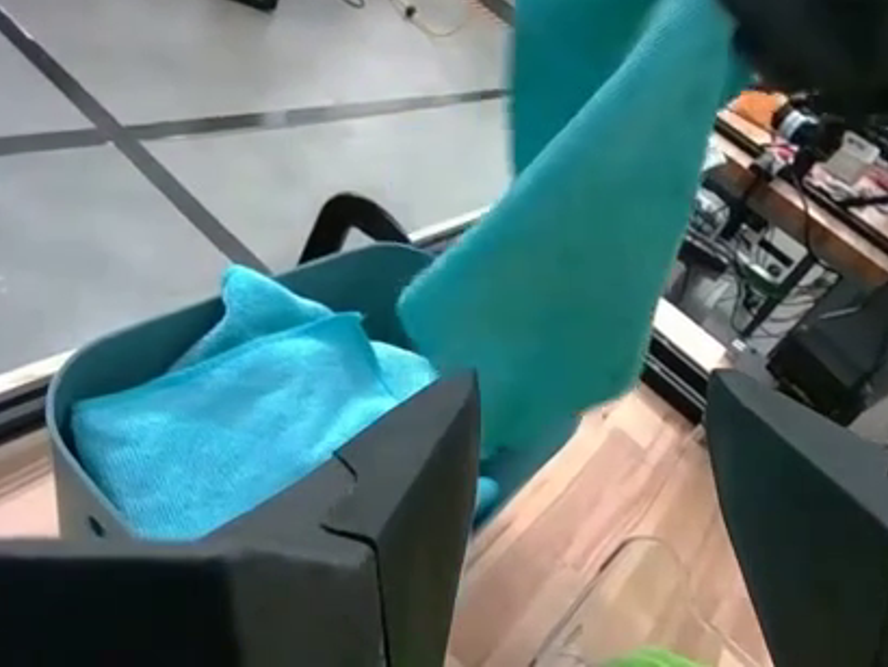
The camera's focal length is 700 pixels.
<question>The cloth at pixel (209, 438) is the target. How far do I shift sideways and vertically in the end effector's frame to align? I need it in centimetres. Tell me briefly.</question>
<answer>Go 17.2 cm left and 13.3 cm down.</answer>
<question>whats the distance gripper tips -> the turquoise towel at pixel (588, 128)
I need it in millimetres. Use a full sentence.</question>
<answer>Measured at the fingertips, my distance to the turquoise towel at pixel (588, 128) is 176 mm.</answer>
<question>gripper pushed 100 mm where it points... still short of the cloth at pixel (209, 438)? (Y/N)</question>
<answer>Y.</answer>
